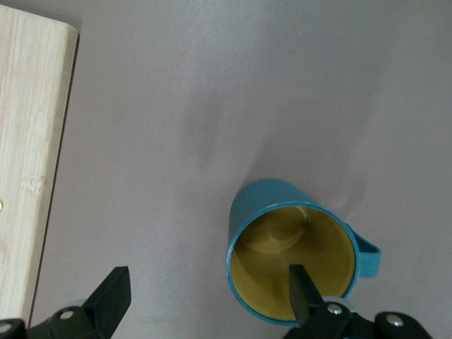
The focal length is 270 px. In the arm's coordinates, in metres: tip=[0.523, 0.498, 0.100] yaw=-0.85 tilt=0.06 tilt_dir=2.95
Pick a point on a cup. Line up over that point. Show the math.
Cup: pixel (280, 229)
Where the gripper would land: (220, 218)
Offset right in the image ≈ 0.056 m
Offset up in the image ≈ -0.011 m
Image right, in the arm's axes = (cos(yaw), sin(yaw)) = (cos(-0.85), sin(-0.85)) = (0.660, -0.751)
Image up, in the arm's axes = (-sin(yaw), cos(yaw)) = (0.751, 0.660)
Move = offset right · image right + offset up · image up = 0.056 · (0.660, -0.751) + (-0.011) · (0.751, 0.660) = (0.029, -0.049) m
New position = tip + move = (0.523, 0.498) + (0.029, -0.049) = (0.552, 0.449) m
Distance to move = √(0.029² + (-0.049)²) = 0.057 m
Lined up before moving (within 0.02 m)? 0.057 ≥ 0.02, so no
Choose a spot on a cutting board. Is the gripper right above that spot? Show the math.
Cutting board: pixel (38, 45)
Where the gripper would land: (220, 218)
Offset right in the image ≈ -0.145 m
Offset up in the image ≈ 0.153 m
Image right, in the arm's axes = (cos(yaw), sin(yaw)) = (cos(-0.85), sin(-0.85)) = (0.660, -0.751)
Image up, in the arm's axes = (-sin(yaw), cos(yaw)) = (0.751, 0.660)
Move = offset right · image right + offset up · image up = -0.145 · (0.660, -0.751) + 0.153 · (0.751, 0.660) = (0.019, 0.210) m
New position = tip + move = (0.523, 0.498) + (0.019, 0.210) = (0.542, 0.708) m
Distance to move = √(0.019² + 0.210²) = 0.211 m
Lined up (within 0.02 m)? 0.211 ≥ 0.02, so no
